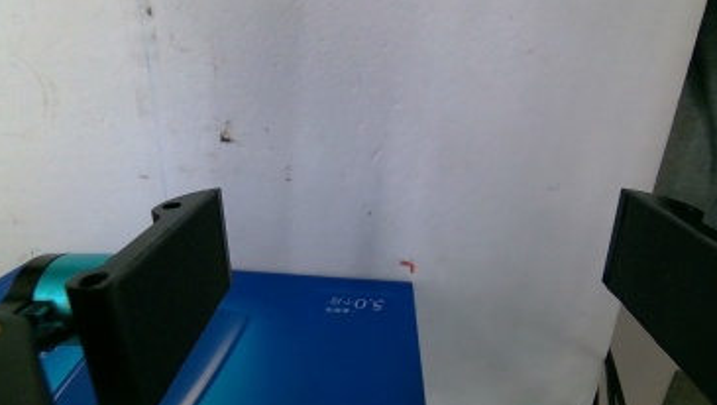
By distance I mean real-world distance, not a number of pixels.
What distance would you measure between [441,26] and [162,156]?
0.18 meters

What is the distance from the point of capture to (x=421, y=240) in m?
0.27

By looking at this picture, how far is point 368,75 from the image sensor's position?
0.780ft

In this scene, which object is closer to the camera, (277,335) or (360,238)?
(277,335)

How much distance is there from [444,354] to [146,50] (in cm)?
26.8

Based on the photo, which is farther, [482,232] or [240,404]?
[482,232]

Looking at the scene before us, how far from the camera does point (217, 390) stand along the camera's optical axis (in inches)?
7.47

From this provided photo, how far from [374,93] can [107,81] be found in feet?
0.50

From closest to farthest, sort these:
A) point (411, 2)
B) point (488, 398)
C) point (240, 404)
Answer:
point (240, 404) < point (411, 2) < point (488, 398)

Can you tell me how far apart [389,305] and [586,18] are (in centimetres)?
19.3

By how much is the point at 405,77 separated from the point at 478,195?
8.3 centimetres

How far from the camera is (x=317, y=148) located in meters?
0.25

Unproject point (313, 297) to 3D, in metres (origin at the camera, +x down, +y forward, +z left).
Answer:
(0.057, 0.259, 0.027)

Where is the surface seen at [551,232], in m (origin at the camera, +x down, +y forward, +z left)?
(0.019, 0.264, -0.122)

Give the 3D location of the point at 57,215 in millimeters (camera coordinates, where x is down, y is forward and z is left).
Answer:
(8, 278, 190)

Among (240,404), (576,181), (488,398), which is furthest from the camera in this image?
(488,398)

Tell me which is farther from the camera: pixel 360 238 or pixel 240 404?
pixel 360 238

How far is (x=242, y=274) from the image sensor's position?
0.922 feet

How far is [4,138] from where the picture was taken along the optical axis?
26.3 cm

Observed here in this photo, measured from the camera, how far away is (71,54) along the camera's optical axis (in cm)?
24.4

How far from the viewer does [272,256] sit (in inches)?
10.98

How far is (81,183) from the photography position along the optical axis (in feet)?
0.89

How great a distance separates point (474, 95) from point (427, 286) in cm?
12.5
